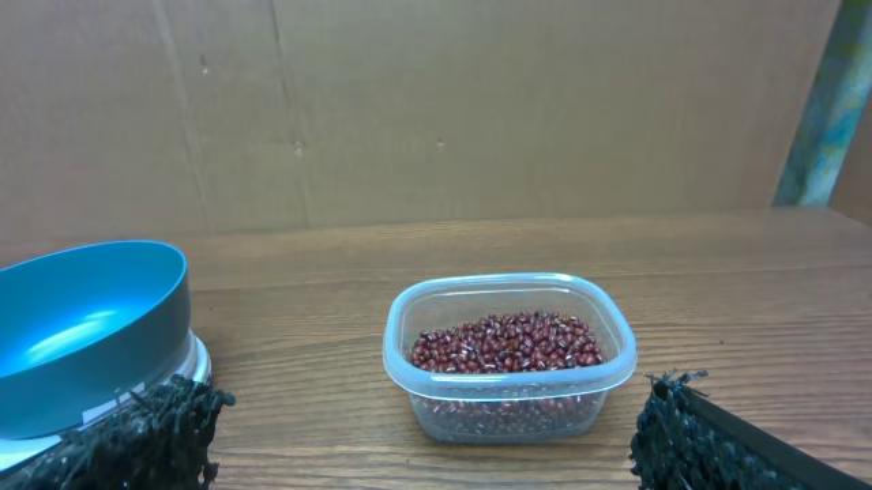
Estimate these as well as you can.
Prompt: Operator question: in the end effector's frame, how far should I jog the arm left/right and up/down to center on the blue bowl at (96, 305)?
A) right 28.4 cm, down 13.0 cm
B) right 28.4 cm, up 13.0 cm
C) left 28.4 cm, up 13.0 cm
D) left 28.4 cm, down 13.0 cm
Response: D

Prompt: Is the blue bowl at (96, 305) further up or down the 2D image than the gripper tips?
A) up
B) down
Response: A

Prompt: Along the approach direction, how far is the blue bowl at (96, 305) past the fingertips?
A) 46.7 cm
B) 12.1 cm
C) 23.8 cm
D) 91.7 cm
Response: C

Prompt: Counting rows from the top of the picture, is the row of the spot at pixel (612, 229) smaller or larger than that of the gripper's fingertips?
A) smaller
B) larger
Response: A

